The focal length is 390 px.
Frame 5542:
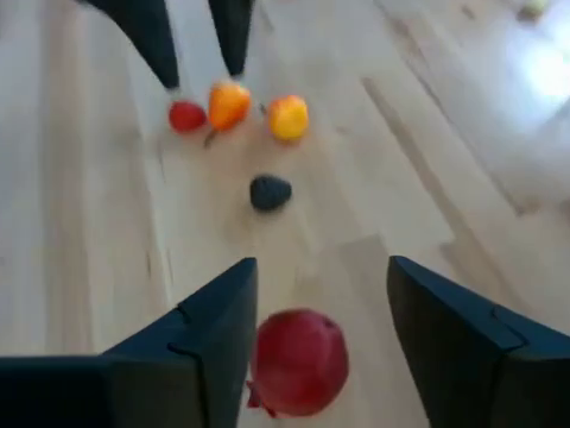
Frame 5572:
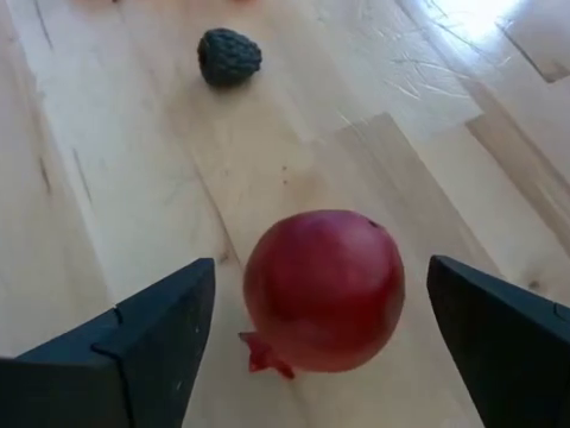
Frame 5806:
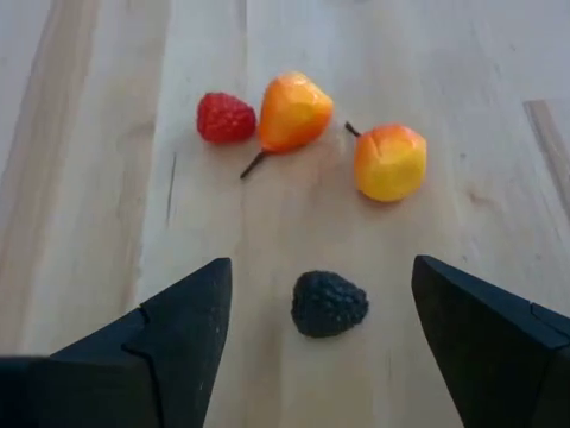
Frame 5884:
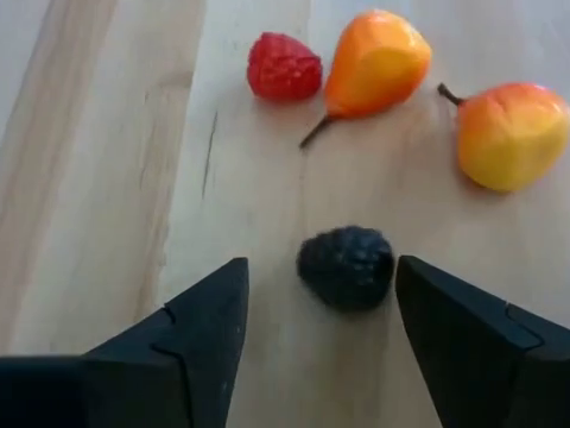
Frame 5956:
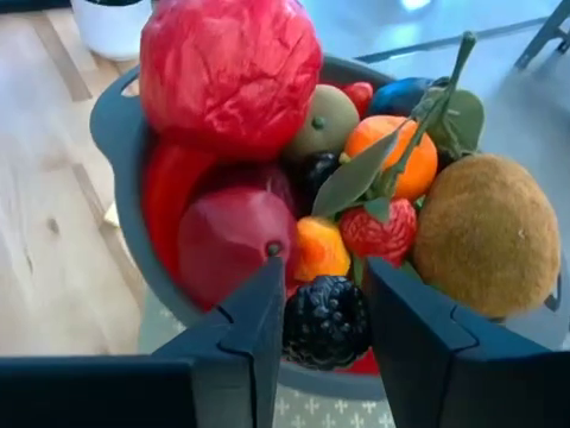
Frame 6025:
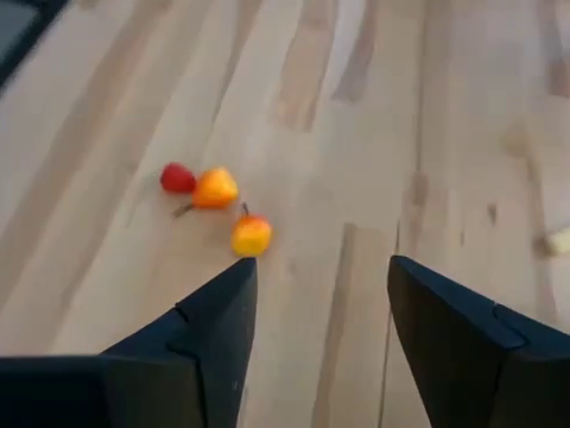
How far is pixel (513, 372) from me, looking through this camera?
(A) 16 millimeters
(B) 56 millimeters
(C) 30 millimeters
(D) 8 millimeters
(B) 56 millimeters

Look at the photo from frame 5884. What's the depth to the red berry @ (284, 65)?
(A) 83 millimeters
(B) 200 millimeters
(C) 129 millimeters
(C) 129 millimeters

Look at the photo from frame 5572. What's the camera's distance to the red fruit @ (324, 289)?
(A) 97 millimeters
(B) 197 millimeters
(A) 97 millimeters

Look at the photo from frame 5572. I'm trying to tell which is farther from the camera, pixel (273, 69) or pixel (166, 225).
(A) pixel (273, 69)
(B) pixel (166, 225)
(A) pixel (273, 69)

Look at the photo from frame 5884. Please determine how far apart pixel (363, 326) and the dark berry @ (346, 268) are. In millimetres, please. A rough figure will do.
20 millimeters

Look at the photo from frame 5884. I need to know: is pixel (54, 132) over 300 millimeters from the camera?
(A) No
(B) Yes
(A) No

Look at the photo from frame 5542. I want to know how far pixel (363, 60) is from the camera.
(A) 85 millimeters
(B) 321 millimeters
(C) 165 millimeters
(B) 321 millimeters

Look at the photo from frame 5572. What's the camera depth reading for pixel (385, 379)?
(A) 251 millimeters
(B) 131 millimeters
(B) 131 millimeters

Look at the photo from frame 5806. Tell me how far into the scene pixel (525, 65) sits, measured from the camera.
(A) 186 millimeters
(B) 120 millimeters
(A) 186 millimeters

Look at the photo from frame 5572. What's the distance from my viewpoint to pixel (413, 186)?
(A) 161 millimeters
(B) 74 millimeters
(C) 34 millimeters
(A) 161 millimeters

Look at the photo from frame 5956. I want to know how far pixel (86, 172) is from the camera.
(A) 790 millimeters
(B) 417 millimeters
(B) 417 millimeters

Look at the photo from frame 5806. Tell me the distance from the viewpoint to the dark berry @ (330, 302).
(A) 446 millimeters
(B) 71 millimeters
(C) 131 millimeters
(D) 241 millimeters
(C) 131 millimeters

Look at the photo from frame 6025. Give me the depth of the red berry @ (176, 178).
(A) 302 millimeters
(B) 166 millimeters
(A) 302 millimeters

